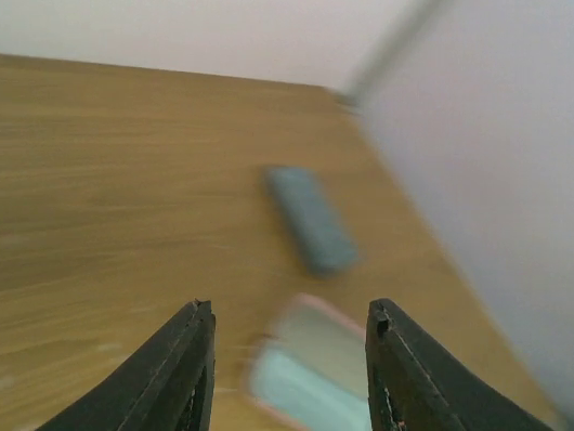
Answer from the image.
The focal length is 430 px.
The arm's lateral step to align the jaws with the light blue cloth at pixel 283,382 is 0.5cm left.
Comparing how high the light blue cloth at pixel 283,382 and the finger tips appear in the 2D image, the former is lower.
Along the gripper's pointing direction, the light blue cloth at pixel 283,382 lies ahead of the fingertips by 22.9cm.
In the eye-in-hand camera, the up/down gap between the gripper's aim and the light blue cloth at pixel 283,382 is 30.7cm down.
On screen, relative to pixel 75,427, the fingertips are higher.
